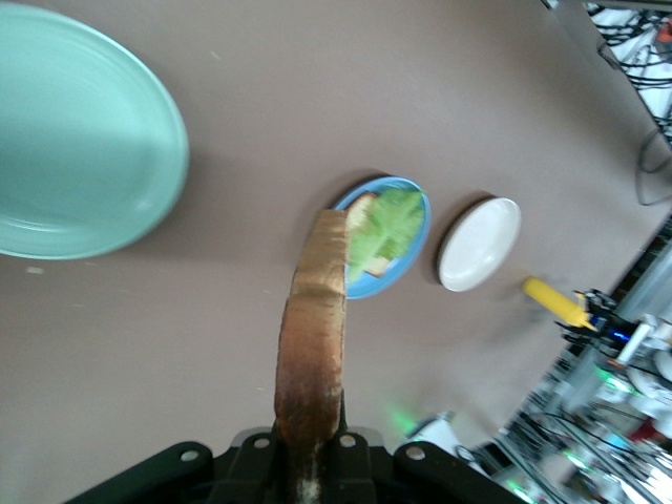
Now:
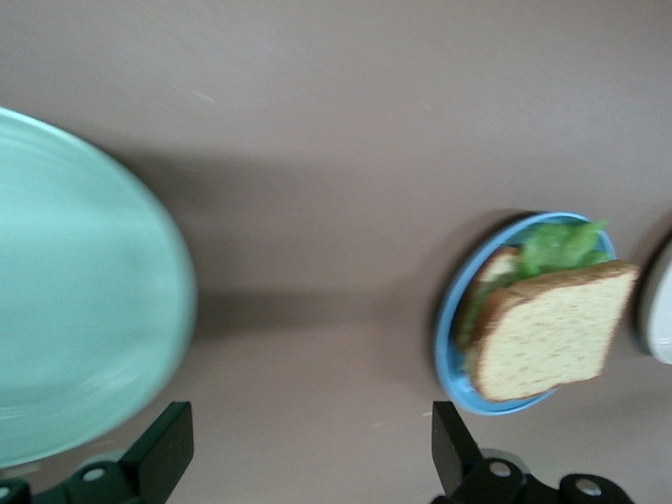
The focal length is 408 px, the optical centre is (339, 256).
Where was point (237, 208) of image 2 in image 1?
[220, 130]
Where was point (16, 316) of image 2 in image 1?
[71, 164]
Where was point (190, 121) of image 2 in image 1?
[207, 70]
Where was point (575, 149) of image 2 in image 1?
[421, 144]
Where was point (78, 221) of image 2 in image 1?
[128, 114]
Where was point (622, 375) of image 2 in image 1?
[422, 293]
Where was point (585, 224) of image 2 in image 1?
[415, 190]
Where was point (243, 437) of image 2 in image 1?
[184, 279]
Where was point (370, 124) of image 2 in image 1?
[308, 98]
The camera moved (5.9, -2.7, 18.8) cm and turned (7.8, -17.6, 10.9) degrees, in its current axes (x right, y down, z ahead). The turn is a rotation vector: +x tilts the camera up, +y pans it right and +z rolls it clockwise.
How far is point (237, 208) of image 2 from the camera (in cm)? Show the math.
Same point in image 1: (220, 130)
Lens distortion: small
Corrected for the turn = (220, 130) rotated by (-7.8, 17.6, -10.9) degrees = (335, 204)
Shift in x = 335 - 237 = 98 px
Pixels from centre = 335 - 339 = -4 px
Depth = (focal length * move right - pixels from centre * move ahead) / shift = (408 * 5.9 - (-4) * 18.8) / 98 = (2407.2 - (-75.2)) / 98 = 2482.4 / 98 = 25.3 cm
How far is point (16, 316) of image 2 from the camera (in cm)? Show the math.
Same point in image 1: (71, 164)
Lens distortion: small
Corrected for the turn = (71, 164) rotated by (-7.8, 17.6, -10.9) degrees = (221, 263)
Shift in x = 221 - 16 = 205 px
Pixels from centre = 221 - 339 = -118 px
Depth = (focal length * move right - pixels from centre * move ahead) / shift = (408 * 5.9 - (-118) * 18.8) / 205 = (2407.2 - (-2218.4)) / 205 = 4625.6 / 205 = 22.6 cm
